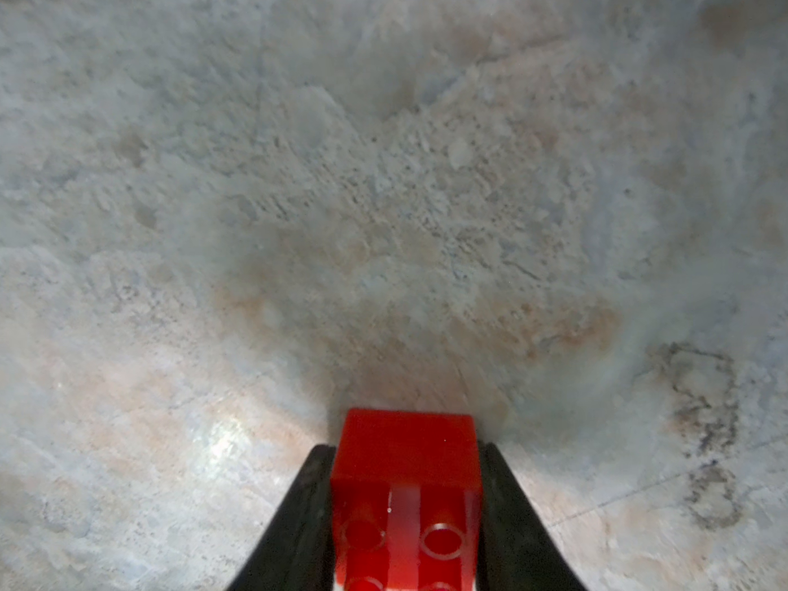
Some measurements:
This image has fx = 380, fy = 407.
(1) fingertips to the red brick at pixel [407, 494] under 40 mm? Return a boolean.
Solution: true
